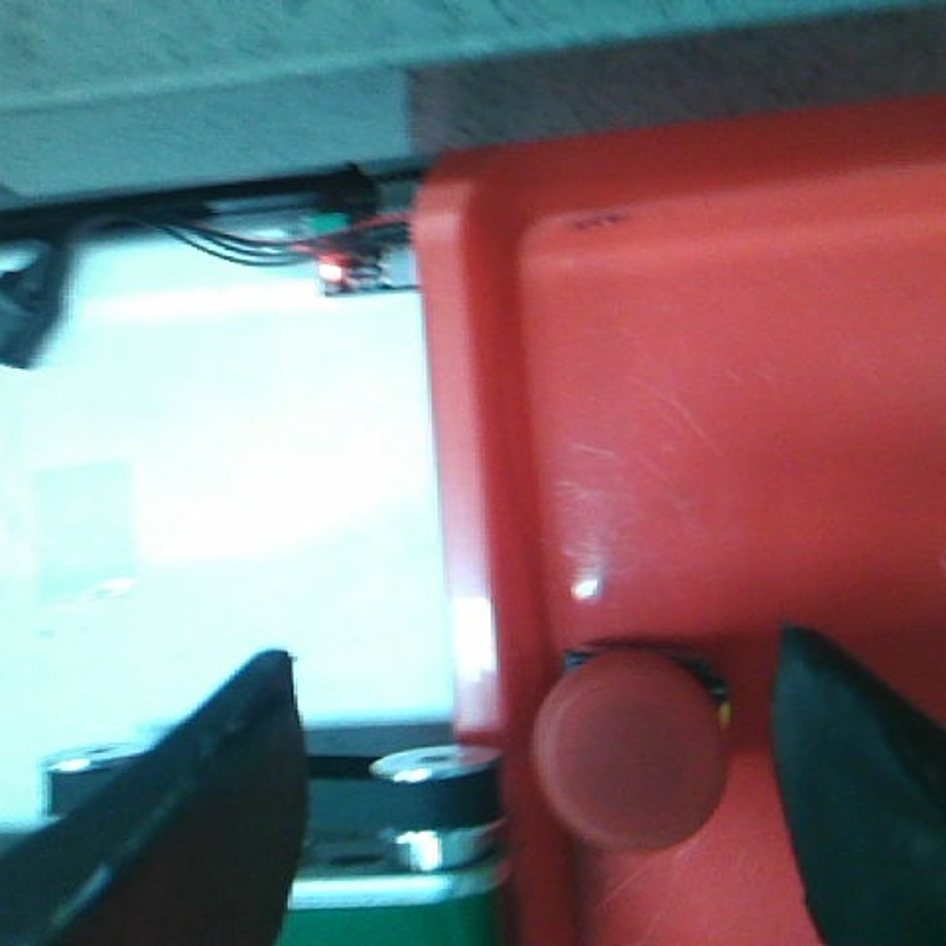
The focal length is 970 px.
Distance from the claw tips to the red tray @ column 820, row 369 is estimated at 17 cm.
